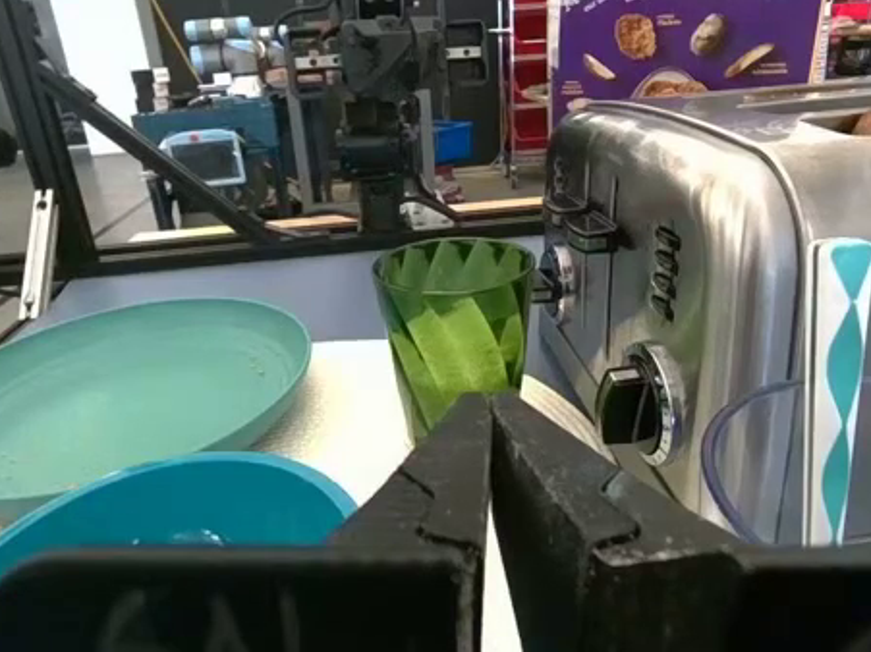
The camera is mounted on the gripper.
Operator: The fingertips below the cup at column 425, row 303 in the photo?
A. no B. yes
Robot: B
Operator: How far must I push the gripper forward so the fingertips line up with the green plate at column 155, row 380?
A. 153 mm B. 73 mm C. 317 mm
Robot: C
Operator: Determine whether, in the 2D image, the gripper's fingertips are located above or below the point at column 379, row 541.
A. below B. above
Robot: B
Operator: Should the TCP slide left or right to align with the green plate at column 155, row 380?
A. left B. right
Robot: A
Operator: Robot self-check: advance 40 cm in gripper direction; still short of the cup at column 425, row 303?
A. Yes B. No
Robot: B
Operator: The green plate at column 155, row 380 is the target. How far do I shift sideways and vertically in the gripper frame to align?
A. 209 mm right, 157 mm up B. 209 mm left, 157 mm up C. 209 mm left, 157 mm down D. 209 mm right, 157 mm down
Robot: C
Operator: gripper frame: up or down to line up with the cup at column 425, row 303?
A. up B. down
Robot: B
